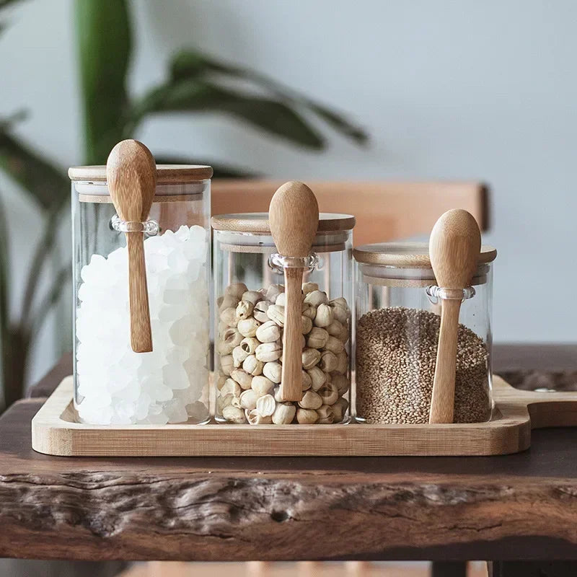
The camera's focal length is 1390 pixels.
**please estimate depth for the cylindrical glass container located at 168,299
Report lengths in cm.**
About 66.4 centimetres.

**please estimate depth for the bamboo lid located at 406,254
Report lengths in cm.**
About 65.9 centimetres.

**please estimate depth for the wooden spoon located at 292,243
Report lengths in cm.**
About 63.8 centimetres.

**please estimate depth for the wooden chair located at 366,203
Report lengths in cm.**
About 117.4 centimetres.

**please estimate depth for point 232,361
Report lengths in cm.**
About 66.1 centimetres.

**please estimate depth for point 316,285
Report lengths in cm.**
About 66.4 centimetres.

